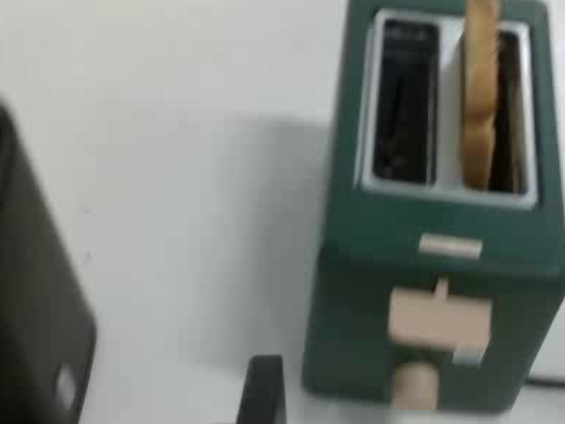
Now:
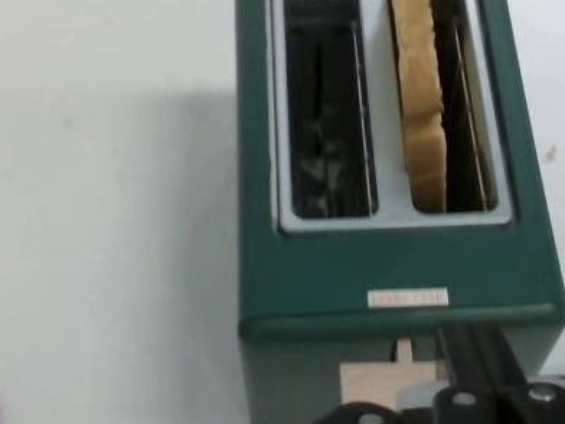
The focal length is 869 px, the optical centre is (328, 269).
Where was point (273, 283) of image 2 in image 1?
[350, 220]
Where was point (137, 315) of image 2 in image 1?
[216, 278]
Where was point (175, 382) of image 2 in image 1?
[240, 334]
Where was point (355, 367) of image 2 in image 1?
[404, 291]
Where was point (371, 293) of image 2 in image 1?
[424, 234]
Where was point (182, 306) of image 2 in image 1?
[254, 277]
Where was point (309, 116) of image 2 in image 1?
[384, 133]
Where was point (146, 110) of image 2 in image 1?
[244, 127]
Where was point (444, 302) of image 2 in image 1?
[478, 252]
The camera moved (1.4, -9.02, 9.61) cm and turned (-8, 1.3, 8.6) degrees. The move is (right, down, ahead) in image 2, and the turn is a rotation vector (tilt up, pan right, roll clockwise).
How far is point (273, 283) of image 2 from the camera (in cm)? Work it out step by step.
Match in image 1: (350, 220)
Lens distortion: small
With the camera's turn undone = (350, 220) rotated by (8, -1.3, -8.6) degrees = (314, 96)
Parallax in y = 96 - 283 = -187 px
Pixels from centre = 96 - 269 = -173 px
Depth = (focal length * move down - pixels from centre * move ahead) / parallax = (869 * (-9.02) - (-173) * 9.61) / (-187) = (-7838.38 - (-1662.53)) / (-187) = -6175.85 / (-187) = 33.0 cm
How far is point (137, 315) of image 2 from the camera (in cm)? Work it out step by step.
Match in image 1: (216, 278)
Lens distortion: small
With the camera's turn undone = (216, 278) rotated by (8, -1.3, -8.6) degrees = (189, 175)
Parallax in y = 175 - 315 = -140 px
Pixels from centre = 175 - 269 = -94 px
Depth = (focal length * move down - pixels from centre * move ahead) / parallax = (869 * (-9.02) - (-94) * 9.61) / (-140) = (-7838.38 - (-903.34)) / (-140) = -6935.04 / (-140) = 49.5 cm
